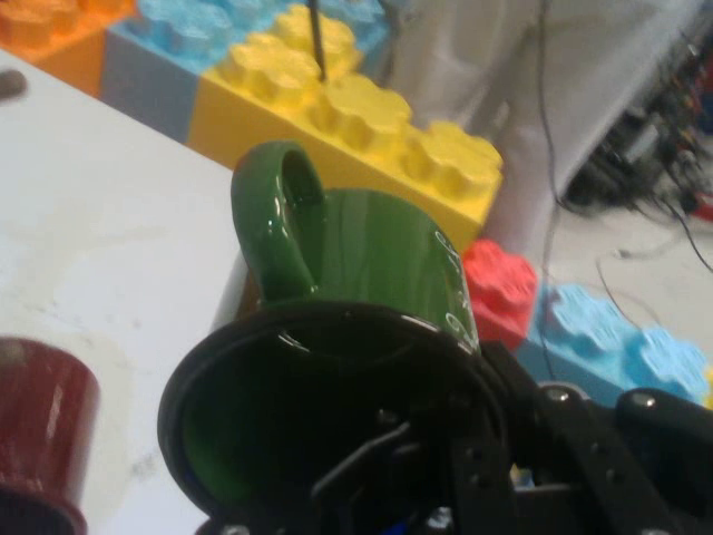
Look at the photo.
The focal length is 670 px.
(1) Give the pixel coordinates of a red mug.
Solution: [39, 428]
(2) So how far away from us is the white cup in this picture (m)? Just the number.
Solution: Not in the image.
